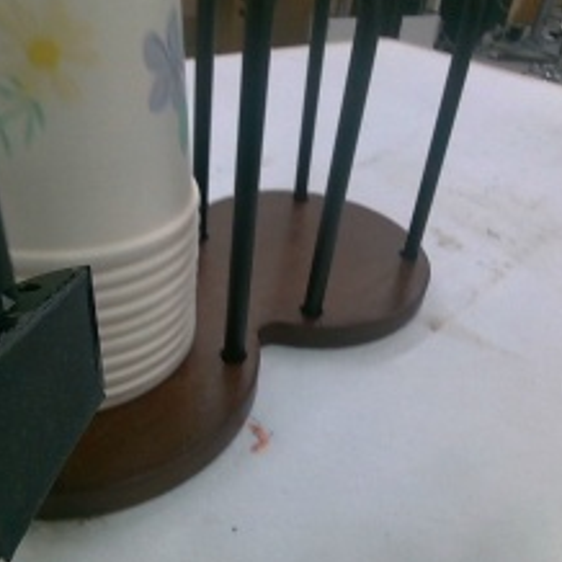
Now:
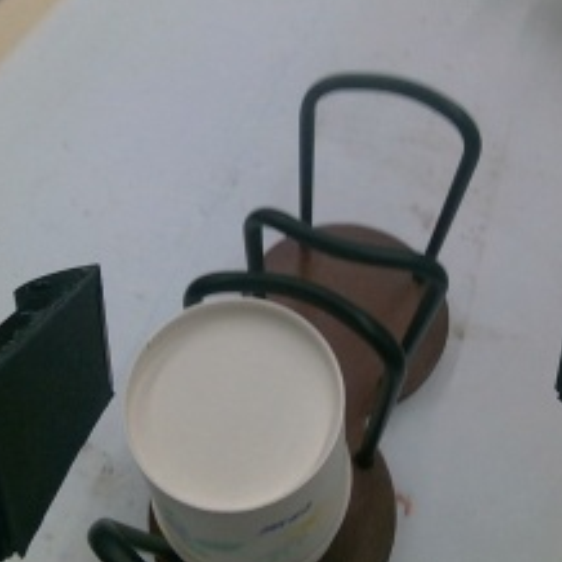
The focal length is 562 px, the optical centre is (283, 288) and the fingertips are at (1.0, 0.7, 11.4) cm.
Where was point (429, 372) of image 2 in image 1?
[373, 337]
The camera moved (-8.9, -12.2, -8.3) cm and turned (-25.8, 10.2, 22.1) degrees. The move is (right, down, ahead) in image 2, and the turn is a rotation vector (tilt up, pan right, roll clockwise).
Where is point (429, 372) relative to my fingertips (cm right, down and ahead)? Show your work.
Match in image 1: (373, 337)
Lens distortion: small
Corrected for the turn = (373, 337) rotated by (25.8, -10.2, -22.1) degrees = (237, 60)
Shift in y = 60 - 372 = -312 px
Pixels from centre = 60 - 288 = -228 px
Depth = (focal length * move down - pixels from centre * move ahead) / shift = (562 * (-12.2) - (-228) * (-8.3)) / (-312) = (-6856.4 - 1892.4) / (-312) = -8748.8 / (-312) = 28.0 cm
Right of the camera = (x - centre x) * depth / focal length = (429 - 283) * 28.0 / 562 = 7.3 cm
Down from the camera = (y - centre y) * depth / focal length = (372 - 288) * 28.0 / 562 = 4.2 cm
Offset = (right, down, depth) - fingertips = (7.3, 4.2, 28.0) - (1.0, 0.7, 11.4) = (6.3, 3.5, 16.6) cm
If I closed now, would that point be between the fingertips? no
